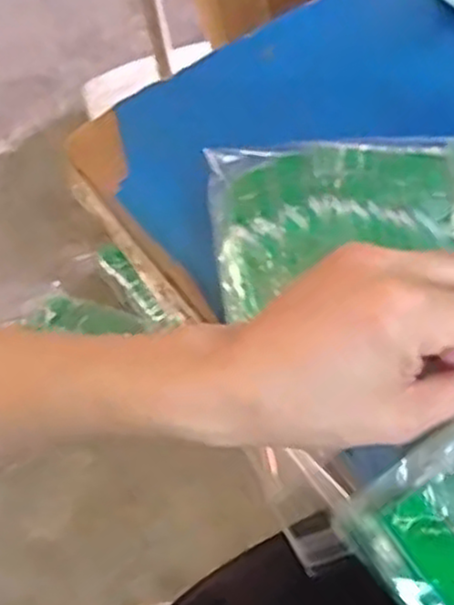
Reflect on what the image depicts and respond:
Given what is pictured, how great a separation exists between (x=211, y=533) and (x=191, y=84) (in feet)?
2.521

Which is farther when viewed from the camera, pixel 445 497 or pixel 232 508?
pixel 232 508

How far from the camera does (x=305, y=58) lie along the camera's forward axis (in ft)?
2.174

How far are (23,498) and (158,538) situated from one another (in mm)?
251

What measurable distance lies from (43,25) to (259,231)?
1.614 metres

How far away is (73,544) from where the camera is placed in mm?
1205

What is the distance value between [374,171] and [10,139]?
1431 mm

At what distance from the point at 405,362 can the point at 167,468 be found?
3.286 ft

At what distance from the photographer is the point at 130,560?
117.9cm

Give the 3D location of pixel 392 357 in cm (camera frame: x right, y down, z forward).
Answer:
(6.3, 2.1, 27.1)

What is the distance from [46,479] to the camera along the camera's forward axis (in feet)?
4.145

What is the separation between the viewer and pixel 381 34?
2.168 ft

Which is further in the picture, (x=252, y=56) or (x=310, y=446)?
(x=252, y=56)

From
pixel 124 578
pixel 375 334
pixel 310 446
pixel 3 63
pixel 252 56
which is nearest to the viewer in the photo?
pixel 375 334

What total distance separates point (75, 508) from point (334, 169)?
0.912 m

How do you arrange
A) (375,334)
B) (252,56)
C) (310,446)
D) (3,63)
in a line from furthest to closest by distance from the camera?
1. (3,63)
2. (252,56)
3. (310,446)
4. (375,334)

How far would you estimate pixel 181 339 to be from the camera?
320 mm

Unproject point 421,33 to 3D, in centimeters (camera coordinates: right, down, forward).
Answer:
(17.1, -23.1, 65.6)

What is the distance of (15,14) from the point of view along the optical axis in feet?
6.508

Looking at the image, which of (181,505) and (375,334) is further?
(181,505)

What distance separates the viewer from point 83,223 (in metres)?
1.658

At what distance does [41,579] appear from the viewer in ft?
3.891

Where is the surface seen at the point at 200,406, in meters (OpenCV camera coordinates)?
(-0.011, 0.044, 0.299)
